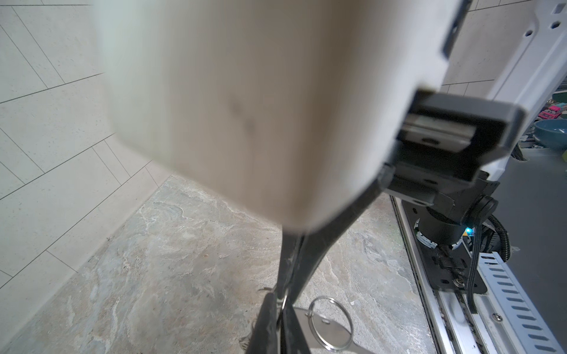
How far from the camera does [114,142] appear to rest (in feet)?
1.881

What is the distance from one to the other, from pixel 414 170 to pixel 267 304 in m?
0.081

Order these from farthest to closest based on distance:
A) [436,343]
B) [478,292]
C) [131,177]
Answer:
[131,177]
[478,292]
[436,343]

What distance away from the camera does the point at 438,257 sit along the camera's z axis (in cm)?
34.0

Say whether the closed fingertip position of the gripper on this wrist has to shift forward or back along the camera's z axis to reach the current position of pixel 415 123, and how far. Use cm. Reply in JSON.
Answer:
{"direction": "back", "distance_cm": 2.2}

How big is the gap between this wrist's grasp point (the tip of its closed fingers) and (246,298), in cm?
30.0

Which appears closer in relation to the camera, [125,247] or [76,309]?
[76,309]

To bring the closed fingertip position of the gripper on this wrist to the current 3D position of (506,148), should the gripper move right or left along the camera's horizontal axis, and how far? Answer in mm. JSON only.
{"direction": "right", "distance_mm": 71}

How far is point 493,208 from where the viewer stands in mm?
275

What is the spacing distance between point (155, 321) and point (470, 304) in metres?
0.505

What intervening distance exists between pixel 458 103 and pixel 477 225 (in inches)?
13.28

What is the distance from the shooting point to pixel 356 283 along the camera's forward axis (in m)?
0.346

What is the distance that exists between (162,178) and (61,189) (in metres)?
0.284

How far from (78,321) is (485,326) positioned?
2.231ft

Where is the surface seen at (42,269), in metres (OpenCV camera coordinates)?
(-0.505, 0.165, 0.431)

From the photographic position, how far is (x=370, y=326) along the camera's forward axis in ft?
0.974

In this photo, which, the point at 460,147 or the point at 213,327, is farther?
the point at 213,327

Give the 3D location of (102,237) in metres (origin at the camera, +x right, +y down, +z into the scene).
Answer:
(-0.469, 0.124, 0.544)

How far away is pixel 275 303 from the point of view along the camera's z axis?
8.5 cm

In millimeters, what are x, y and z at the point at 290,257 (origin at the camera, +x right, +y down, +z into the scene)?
(8, 32, 96)

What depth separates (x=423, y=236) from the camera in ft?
1.198

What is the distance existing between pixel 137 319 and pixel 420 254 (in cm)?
52.6

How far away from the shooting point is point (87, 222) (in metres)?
0.512

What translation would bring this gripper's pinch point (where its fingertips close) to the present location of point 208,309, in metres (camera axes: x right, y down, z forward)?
(-0.114, 0.152, 0.261)

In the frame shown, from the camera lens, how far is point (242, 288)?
372mm

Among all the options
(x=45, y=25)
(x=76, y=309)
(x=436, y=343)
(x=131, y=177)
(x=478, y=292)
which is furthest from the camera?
(x=131, y=177)

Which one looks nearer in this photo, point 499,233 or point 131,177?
point 499,233
